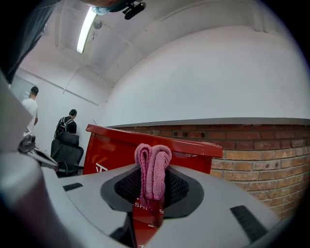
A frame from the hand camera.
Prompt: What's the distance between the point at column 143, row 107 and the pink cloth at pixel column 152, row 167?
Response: 0.663 m

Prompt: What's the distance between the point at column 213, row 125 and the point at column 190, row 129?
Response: 0.156 m

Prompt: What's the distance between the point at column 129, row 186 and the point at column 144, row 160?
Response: 0.035 m

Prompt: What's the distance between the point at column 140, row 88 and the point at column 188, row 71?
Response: 0.627 m

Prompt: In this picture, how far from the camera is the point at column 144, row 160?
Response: 0.087 m

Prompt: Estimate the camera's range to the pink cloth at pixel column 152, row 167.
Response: 0.078 m

